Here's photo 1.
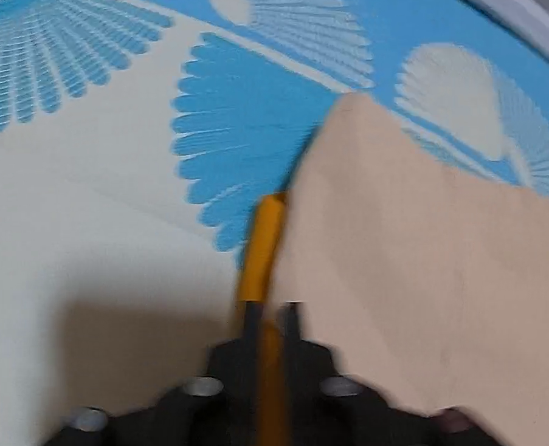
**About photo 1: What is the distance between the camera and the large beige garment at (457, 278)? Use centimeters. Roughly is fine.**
About 20 cm.

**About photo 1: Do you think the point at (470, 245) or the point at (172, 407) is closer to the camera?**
The point at (172, 407).

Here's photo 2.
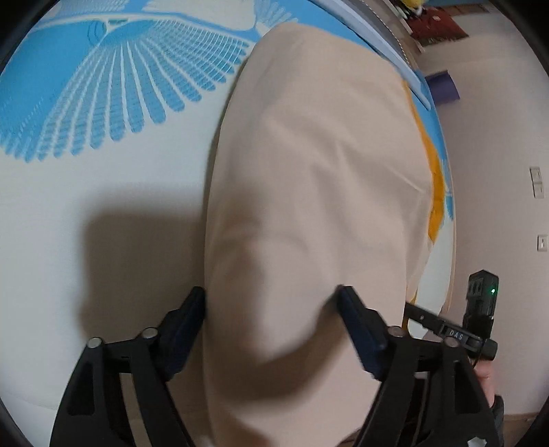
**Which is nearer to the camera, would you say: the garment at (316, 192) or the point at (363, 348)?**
The point at (363, 348).

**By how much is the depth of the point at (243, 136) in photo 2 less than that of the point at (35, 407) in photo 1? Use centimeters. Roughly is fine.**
3 cm.

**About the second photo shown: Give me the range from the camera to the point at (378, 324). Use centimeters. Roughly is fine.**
About 8 cm.

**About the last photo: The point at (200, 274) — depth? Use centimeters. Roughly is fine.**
About 11 cm.

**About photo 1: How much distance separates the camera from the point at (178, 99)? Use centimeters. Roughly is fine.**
About 20 cm.

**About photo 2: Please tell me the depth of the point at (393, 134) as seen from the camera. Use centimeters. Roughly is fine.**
About 15 cm.

